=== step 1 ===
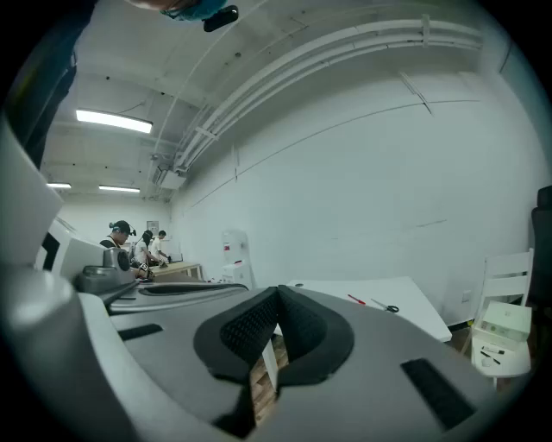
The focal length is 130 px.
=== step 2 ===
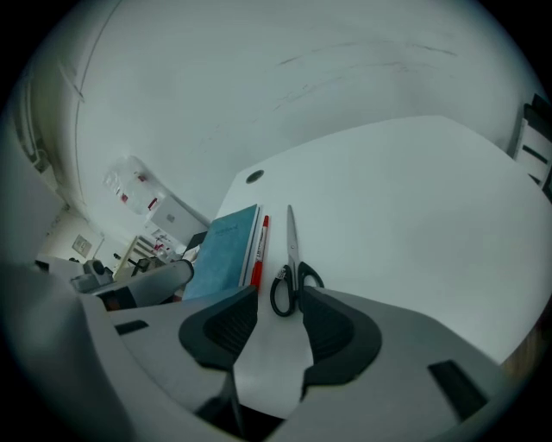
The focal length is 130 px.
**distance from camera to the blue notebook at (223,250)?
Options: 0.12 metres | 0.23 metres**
0.23 metres

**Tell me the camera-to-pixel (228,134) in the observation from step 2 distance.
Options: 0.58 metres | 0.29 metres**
0.58 metres

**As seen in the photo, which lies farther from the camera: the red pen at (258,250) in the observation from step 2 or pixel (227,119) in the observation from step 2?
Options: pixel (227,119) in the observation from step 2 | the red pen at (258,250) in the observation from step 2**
pixel (227,119) in the observation from step 2

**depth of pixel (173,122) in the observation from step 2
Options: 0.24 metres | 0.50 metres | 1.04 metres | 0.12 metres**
0.50 metres

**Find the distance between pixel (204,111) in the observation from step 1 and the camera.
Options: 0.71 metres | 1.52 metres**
1.52 metres

